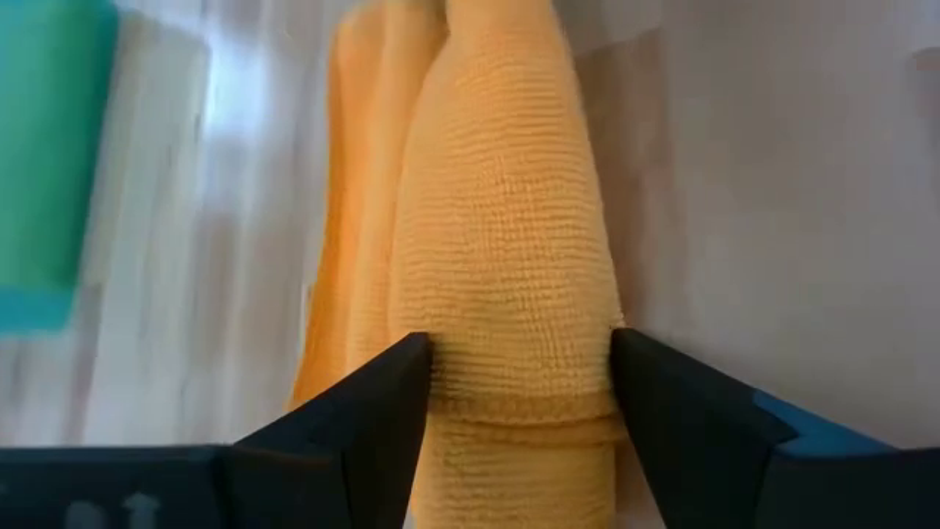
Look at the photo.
Using clock directions with 12 straight ahead, is the green roll nearer 3 o'clock or 9 o'clock for someone behind the camera facing the same way?
9 o'clock
To set a cup down right next to the green roll, which side of the image should it go on, left or right?
left
